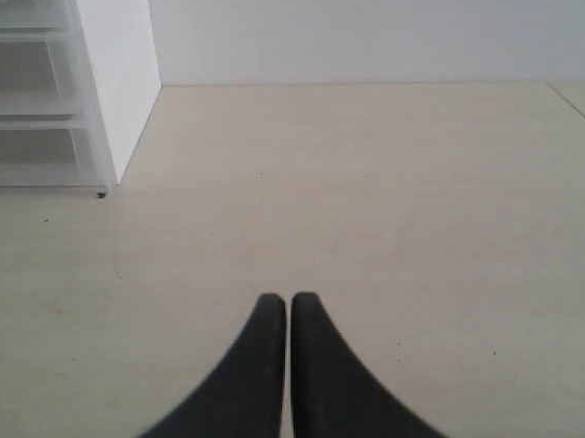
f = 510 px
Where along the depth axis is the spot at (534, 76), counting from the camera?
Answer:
66.7 centimeters
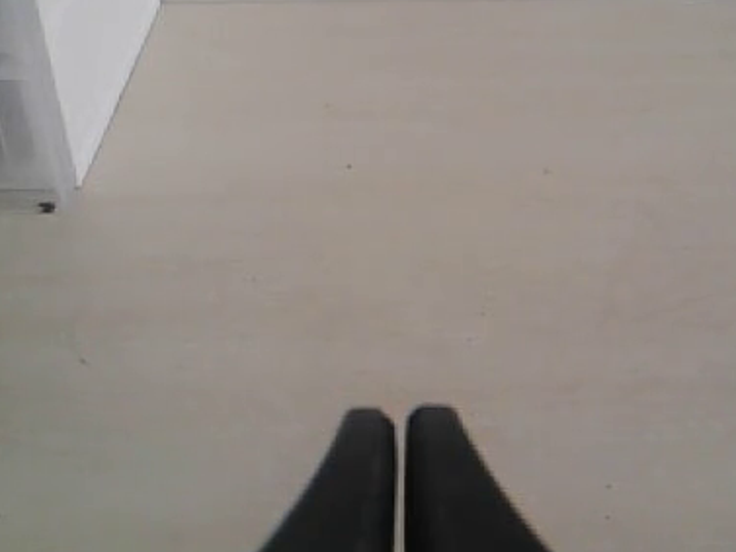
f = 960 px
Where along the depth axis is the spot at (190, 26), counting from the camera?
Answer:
63.7 centimeters
